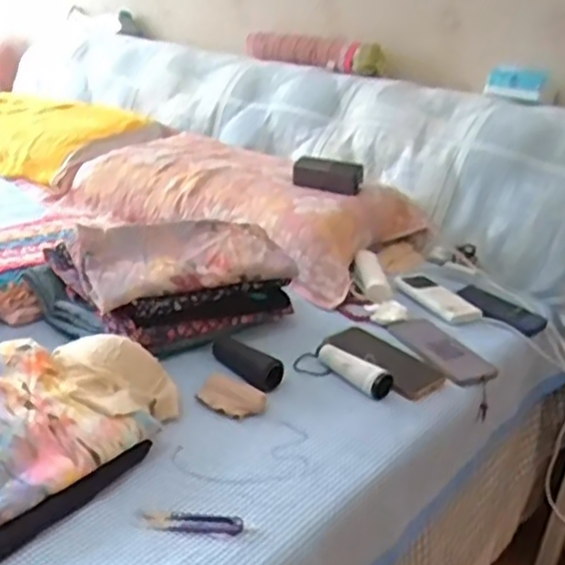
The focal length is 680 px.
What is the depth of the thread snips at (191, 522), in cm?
63.5
